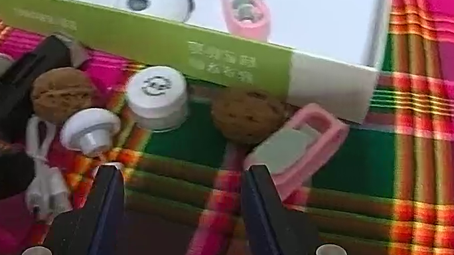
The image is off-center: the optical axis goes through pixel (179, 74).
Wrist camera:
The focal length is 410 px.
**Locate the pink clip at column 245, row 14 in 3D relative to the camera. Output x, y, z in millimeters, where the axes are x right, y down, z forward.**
(37, -33, 226)

